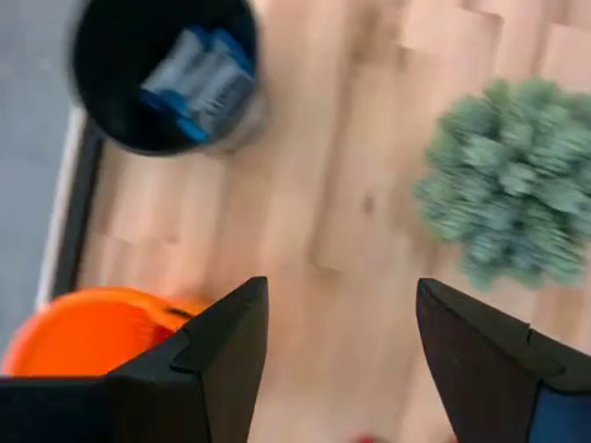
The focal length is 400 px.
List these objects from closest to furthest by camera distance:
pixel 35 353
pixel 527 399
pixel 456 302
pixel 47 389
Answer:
pixel 47 389 < pixel 527 399 < pixel 456 302 < pixel 35 353

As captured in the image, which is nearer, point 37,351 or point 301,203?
point 37,351

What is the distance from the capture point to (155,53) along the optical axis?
37.5cm

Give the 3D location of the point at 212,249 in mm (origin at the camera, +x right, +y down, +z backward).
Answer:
(-83, 28, -404)

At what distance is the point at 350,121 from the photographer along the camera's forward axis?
1.261 feet

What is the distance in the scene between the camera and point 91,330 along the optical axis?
13.01 inches

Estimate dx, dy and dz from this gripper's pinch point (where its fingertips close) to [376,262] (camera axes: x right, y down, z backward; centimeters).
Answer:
(6.4, 2.0, -27.3)

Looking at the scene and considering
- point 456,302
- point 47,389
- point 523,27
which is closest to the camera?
point 47,389

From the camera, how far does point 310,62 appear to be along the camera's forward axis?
0.39 meters

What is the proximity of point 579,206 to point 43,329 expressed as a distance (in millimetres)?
366

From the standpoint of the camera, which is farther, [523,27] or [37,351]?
[523,27]

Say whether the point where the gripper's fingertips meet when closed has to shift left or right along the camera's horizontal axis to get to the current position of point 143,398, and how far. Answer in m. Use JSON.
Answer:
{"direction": "left", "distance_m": 0.029}

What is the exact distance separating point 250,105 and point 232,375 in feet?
0.85

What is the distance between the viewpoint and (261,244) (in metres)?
0.40

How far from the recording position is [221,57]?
1.231 ft

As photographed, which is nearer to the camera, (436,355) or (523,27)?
(436,355)

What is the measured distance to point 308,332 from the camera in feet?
1.28

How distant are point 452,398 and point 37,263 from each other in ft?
5.12

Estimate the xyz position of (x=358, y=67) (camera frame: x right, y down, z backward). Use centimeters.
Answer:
(6.1, -14.9, -38.2)

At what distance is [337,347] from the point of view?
0.39 meters

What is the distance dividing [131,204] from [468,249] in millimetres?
325

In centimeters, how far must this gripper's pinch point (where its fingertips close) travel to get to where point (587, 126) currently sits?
21.6

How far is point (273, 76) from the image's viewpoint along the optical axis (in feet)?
1.29

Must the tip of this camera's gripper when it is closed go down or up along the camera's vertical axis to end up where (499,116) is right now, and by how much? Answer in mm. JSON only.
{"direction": "up", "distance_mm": 93}

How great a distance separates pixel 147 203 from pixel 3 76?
1.35 m

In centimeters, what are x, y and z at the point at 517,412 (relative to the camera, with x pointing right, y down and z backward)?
(3.6, 3.1, -6.2)

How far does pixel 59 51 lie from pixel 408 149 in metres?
1.39
